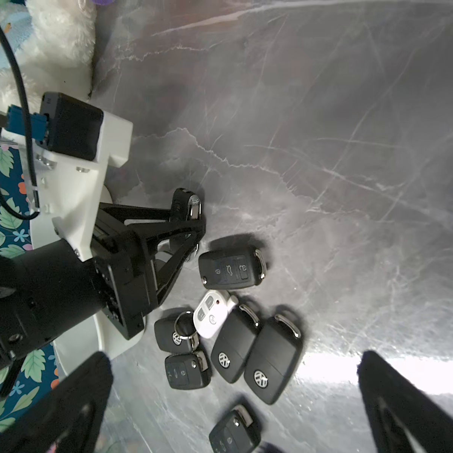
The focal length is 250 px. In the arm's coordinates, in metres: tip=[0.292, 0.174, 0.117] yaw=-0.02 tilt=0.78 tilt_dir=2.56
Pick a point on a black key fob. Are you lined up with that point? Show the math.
Black key fob: at (272, 361)
Spot straight below the gripper: (327, 289)
Offset right in the picture ≈ -0.034 m
Offset up in the picture ≈ -0.057 m
Picture right, in the arm's axes = (cos(yaw), sin(yaw)) = (cos(-0.02), sin(-0.02)) = (1.000, -0.020)
Picture up, in the arm's axes = (-sin(yaw), cos(yaw)) = (0.020, 1.000)
Move = offset right × picture right + offset up × picture up = -0.034 × (1.000, -0.020) + (-0.057) × (0.020, 1.000) = (-0.035, -0.056) m
Target = tip + move = (0.292, 0.174) + (-0.035, -0.056) = (0.257, 0.118) m
Length of the move = √((-0.035)² + (-0.056)²) = 0.066 m
Lined up (within 0.02 m)? 0.066 ≥ 0.02, so no
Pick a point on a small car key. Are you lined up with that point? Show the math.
Small car key: at (229, 268)
Spot straight below the gripper: (327, 289)
Offset right in the picture ≈ -0.074 m
Offset up in the picture ≈ 0.005 m
Picture right, in the arm's axes = (cos(yaw), sin(yaw)) = (cos(-0.02), sin(-0.02)) = (1.000, -0.020)
Picture up, in the arm's axes = (-sin(yaw), cos(yaw)) = (0.020, 1.000)
Move = offset right × picture right + offset up × picture up = -0.074 × (1.000, -0.020) + 0.005 × (0.020, 1.000) = (-0.074, 0.006) m
Target = tip + move = (0.292, 0.174) + (-0.074, 0.006) = (0.218, 0.180) m
Length of the move = √((-0.074)² + 0.006²) = 0.074 m
Lined up (within 0.02 m)? 0.074 ≥ 0.02, so no
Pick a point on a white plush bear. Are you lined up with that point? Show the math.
White plush bear: at (48, 29)
Spot straight below the gripper: (327, 289)
Offset right in the picture ≈ -0.260 m
Offset up in the picture ≈ 0.221 m
Picture right, in the arm's axes = (cos(yaw), sin(yaw)) = (cos(-0.02), sin(-0.02)) = (1.000, -0.020)
Picture up, in the arm's axes = (-sin(yaw), cos(yaw)) = (0.020, 1.000)
Move = offset right × picture right + offset up × picture up = -0.260 × (1.000, -0.020) + 0.221 × (0.020, 1.000) = (-0.256, 0.226) m
Target = tip + move = (0.292, 0.174) + (-0.256, 0.226) = (0.036, 0.400) m
Length of the move = √((-0.256)² + 0.226²) = 0.341 m
Lined up (within 0.02 m)? 0.341 ≥ 0.02, so no
